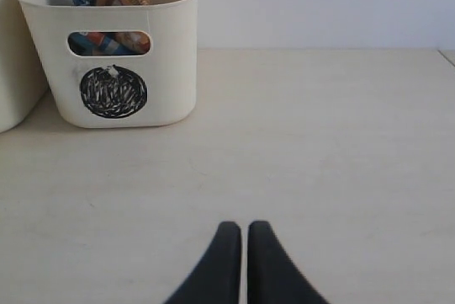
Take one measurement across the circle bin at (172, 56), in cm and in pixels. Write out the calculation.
Physical span ≈ 15.8 cm
Edges: (34, 41), (196, 41)
Span in the image = 196 − 34 = 162 px
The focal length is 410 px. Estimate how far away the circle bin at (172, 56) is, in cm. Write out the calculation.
Distance = focal length × physical span / span in the image = 410 × 15.8 / 162 = 40.0 cm
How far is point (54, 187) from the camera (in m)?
0.39
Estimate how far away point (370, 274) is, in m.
0.32
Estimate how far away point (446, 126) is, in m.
0.50
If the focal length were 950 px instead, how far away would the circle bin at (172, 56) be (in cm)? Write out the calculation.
Distance = focal length × physical span / span in the image = 950 × 15.8 / 162 = 92.7 cm
